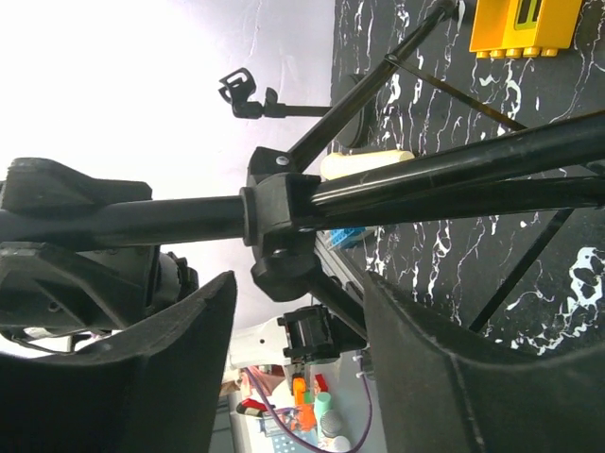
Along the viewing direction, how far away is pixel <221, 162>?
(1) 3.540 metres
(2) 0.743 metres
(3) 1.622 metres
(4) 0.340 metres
2

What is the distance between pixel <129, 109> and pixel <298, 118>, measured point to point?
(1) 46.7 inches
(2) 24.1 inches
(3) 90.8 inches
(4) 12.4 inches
4

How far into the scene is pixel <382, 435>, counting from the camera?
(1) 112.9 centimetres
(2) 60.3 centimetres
2

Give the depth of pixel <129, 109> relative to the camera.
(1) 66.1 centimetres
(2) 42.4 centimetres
1

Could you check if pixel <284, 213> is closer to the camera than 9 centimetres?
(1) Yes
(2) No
2

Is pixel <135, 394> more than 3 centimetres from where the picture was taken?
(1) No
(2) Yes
2

